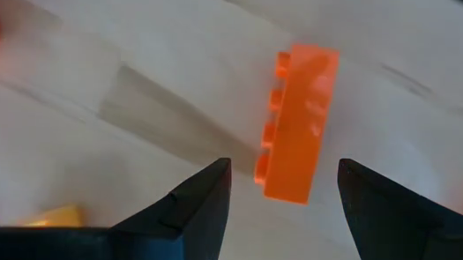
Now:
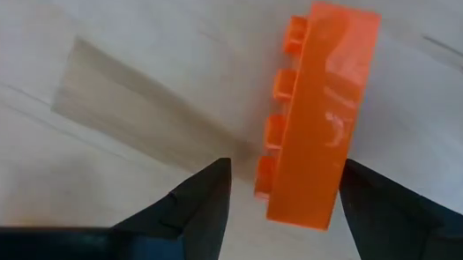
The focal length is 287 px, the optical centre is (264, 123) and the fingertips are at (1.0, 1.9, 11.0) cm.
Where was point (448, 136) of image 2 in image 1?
[400, 136]
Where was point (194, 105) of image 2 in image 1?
[206, 113]
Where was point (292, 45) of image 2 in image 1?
[281, 71]
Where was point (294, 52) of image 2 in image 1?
[282, 76]
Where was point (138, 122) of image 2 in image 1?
[163, 126]
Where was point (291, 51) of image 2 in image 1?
[281, 75]
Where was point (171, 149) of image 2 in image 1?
[187, 147]
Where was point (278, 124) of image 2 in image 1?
[271, 128]
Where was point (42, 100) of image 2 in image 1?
[89, 108]
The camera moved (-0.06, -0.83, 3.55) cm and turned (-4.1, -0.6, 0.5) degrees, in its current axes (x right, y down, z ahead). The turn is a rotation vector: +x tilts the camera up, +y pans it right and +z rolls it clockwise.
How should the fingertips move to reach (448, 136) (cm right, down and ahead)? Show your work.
Match in image 1: (400, 136)
Lens distortion: small
With the camera's turn undone = (400, 136) rotated by (4.1, 0.6, -0.5) degrees = (404, 114)
Parallax in x = 404 − 448 = -44 px
Pixels from centre = 404 − 264 = 140 px
Depth = (focal length × move right − pixels from centre × move ahead) ÷ parallax = (287 × (-0.06) − 140 × 3.55) ÷ (-44) = (-17.22 − 497) ÷ (-44) = -514.22 ÷ (-44) = 11.7 cm
Right of the camera = (x − centre x) × depth ÷ focal length = (448 − 264) × 11.7 ÷ 287 = 7.5 cm
Down from the camera = (y − centre y) × depth ÷ focal length = (136 − 123) × 11.7 ÷ 287 = 0.5 cm
From the fingertips = (right, down, depth) − fingertips = (7.5, 0.5, 11.7) − (1.0, 1.9, 11.0) = (6.5, -1.4, 0.7) cm
Between the fingers? no
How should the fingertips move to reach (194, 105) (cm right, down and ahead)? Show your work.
Match in image 1: (206, 113)
Lens distortion: small
With the camera's turn undone = (206, 113) rotated by (4.1, 0.6, -0.5) degrees = (209, 93)
Parallax in x = 209 − 194 = 15 px
Pixels from centre = 209 − 264 = -55 px
Depth = (focal length × move right − pixels from centre × move ahead) ÷ parallax = (287 × (-0.06) − (-55) × 3.55) ÷ 15 = (-17.22 − (-195.25)) ÷ 15 = 178.03 ÷ 15 = 11.9 cm
Right of the camera = (x − centre x) × depth ÷ focal length = (194 − 264) × 11.9 ÷ 287 = -2.9 cm
Down from the camera = (y − centre y) × depth ÷ focal length = (105 − 123) × 11.9 ÷ 287 = -0.7 cm
From the fingertips = (right, down, depth) − fingertips = (-2.9, -0.7, 11.9) − (1.0, 1.9, 11.0) = (-3.9, -2.6, 0.9) cm
Between the fingers? no
